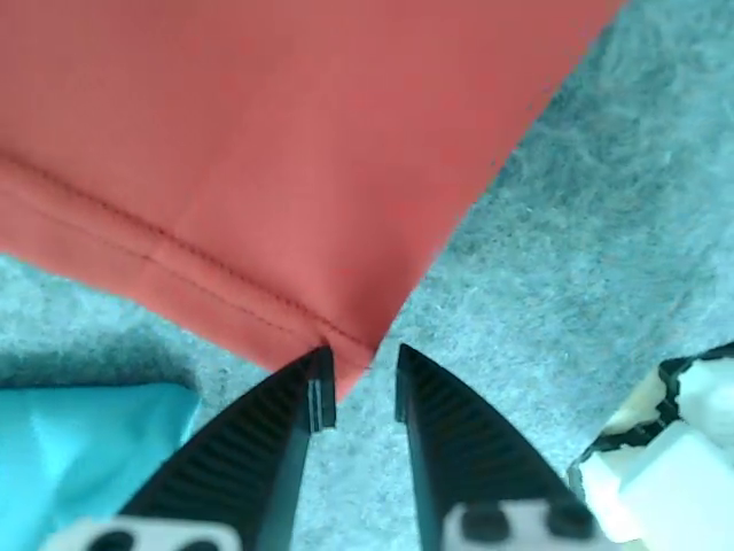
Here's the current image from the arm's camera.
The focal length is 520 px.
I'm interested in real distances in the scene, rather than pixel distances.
> Distance, point (419, 406) to point (83, 277)? Tell me briefly.
Best guess: 3.2 inches.
> What distance is there between point (246, 264) and point (64, 504)? Tell me briefly.
About 2.7 inches apart.
> Estimate the camera's range to point (489, 359). Tell me briefly.
Looks like 6.9 inches.
> How far does the camera sit from point (419, 406)? Tell me briefly.
Estimated at 4.3 inches.
> Point (72, 129) is how far from the camera? Tell me briefly.
Roughly 4.0 inches from the viewpoint.
